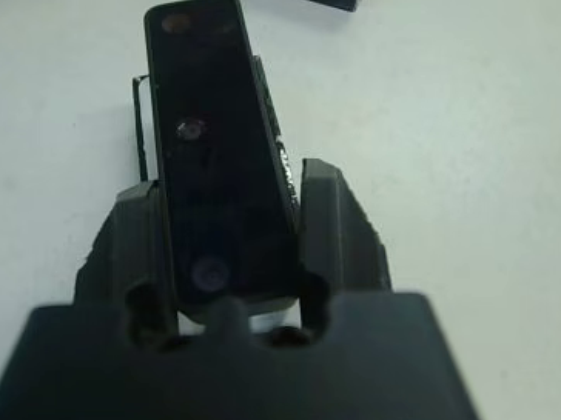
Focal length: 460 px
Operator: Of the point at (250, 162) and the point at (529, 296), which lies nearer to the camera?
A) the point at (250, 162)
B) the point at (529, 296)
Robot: A)
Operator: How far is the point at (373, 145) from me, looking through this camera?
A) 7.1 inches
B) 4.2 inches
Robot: A)
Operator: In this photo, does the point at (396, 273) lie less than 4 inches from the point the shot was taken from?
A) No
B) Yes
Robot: A)
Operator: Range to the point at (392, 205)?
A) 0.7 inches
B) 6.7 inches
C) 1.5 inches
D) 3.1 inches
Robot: B)
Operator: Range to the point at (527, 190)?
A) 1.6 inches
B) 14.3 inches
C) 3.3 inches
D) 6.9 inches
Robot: D)
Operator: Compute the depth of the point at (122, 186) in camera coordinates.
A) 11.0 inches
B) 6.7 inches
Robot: B)
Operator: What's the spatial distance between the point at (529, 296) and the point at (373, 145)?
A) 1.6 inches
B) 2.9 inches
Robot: B)
